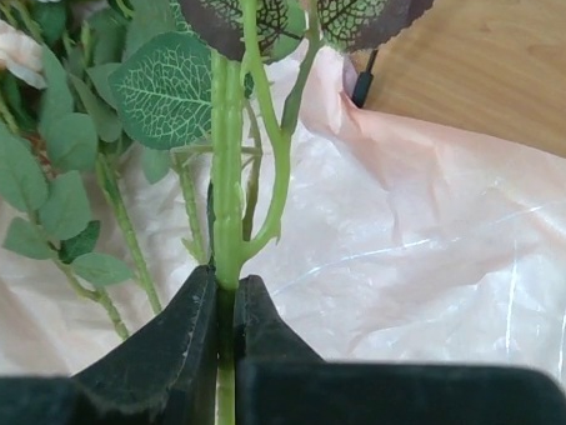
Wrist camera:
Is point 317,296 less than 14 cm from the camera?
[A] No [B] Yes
[A]
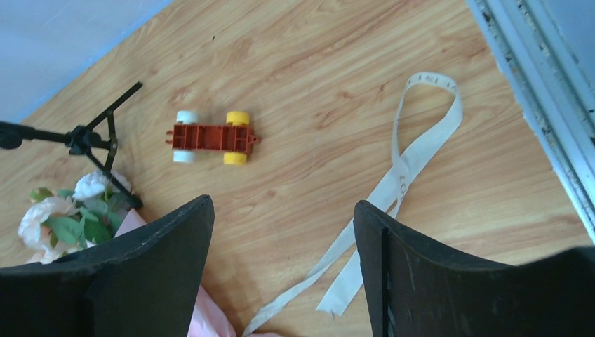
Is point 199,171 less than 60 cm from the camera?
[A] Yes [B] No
[A]
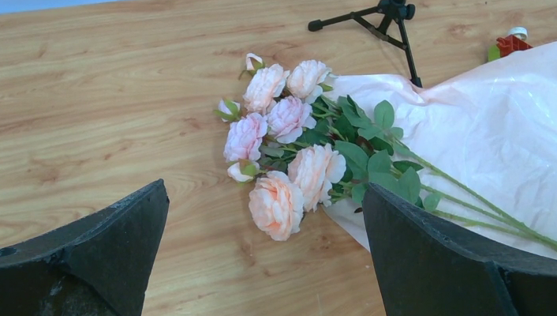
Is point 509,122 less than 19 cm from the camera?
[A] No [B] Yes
[A]
